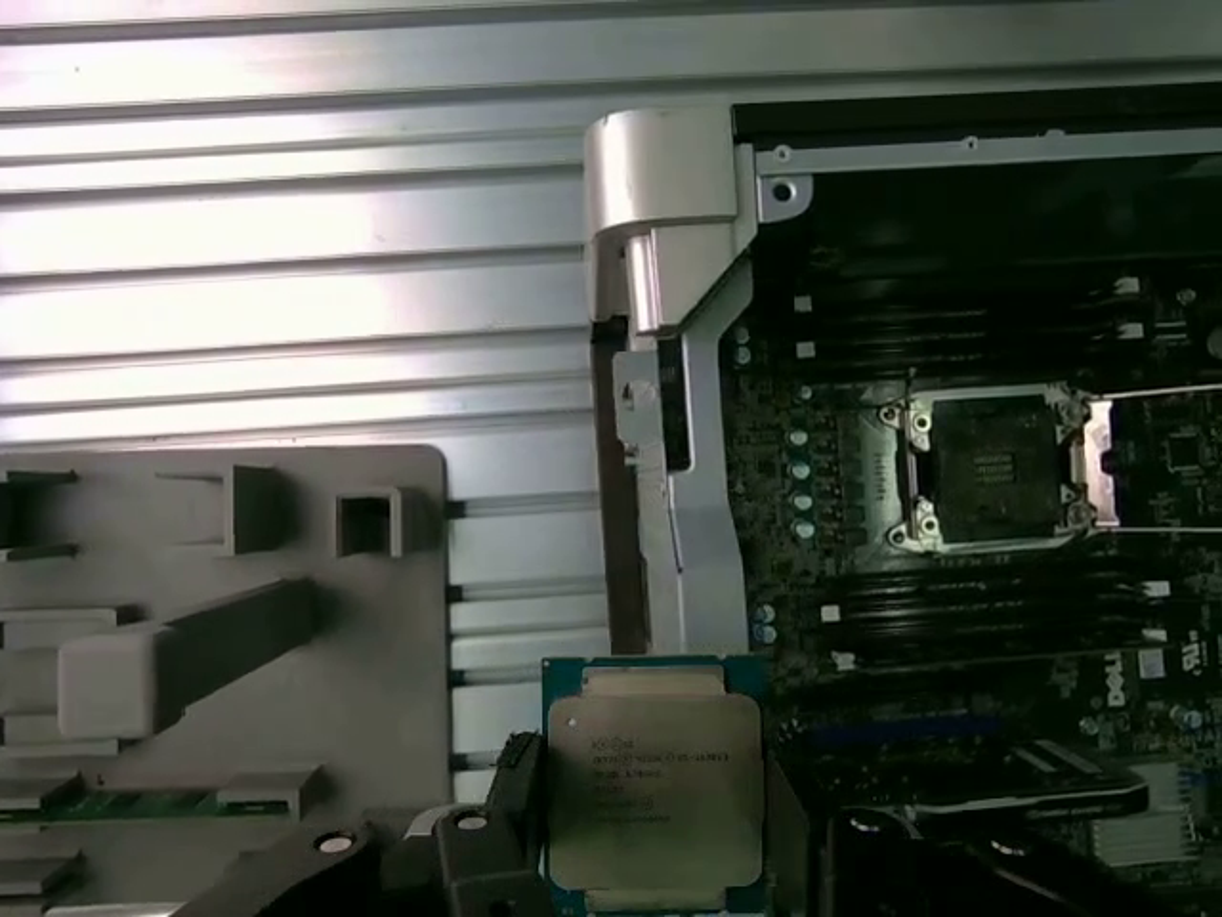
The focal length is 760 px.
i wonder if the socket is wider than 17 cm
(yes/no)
no

